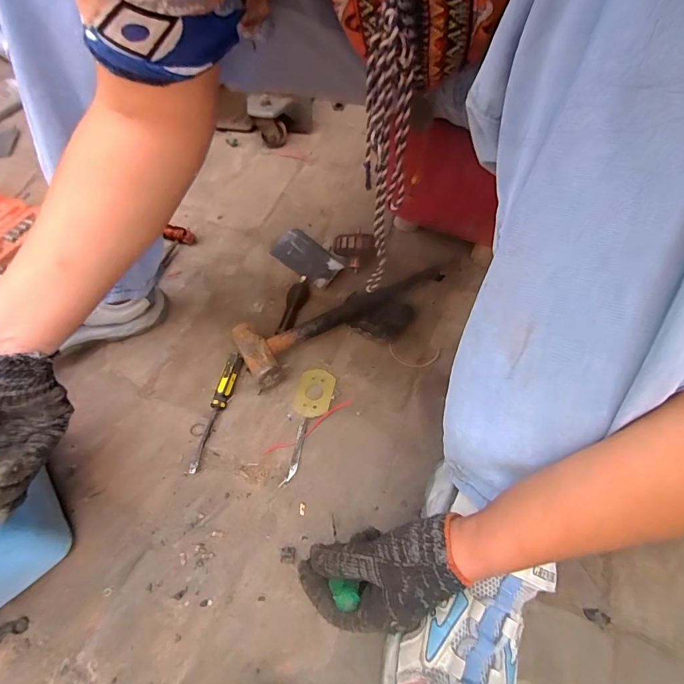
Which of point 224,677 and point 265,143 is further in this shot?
point 265,143

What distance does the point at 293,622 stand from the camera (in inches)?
15.40

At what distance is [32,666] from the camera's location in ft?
1.236

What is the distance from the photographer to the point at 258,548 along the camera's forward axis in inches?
17.03

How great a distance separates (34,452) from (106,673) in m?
0.236

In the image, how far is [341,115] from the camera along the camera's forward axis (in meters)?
0.911

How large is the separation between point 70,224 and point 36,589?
1.283ft

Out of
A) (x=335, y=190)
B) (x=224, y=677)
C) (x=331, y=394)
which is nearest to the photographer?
(x=224, y=677)

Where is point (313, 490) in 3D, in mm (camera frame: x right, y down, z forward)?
(-34, 176, 462)

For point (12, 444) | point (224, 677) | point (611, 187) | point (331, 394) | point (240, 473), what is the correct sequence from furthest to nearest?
point (331, 394), point (240, 473), point (224, 677), point (12, 444), point (611, 187)

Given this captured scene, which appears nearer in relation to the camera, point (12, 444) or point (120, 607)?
point (12, 444)

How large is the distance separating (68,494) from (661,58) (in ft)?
2.016

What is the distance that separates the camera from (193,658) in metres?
0.379

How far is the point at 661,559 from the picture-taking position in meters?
0.406

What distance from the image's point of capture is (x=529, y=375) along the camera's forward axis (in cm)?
23.9

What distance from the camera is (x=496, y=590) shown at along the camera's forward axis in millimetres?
306

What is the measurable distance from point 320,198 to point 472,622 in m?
0.705

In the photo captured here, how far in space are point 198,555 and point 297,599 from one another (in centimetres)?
12.1

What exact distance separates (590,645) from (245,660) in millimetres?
331

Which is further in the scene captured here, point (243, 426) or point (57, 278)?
point (243, 426)

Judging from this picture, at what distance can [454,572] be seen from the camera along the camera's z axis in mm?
278

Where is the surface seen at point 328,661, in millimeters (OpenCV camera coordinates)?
(-14, 308, 373)

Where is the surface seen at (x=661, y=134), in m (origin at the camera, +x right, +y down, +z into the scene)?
(0.111, -0.072, 0.140)
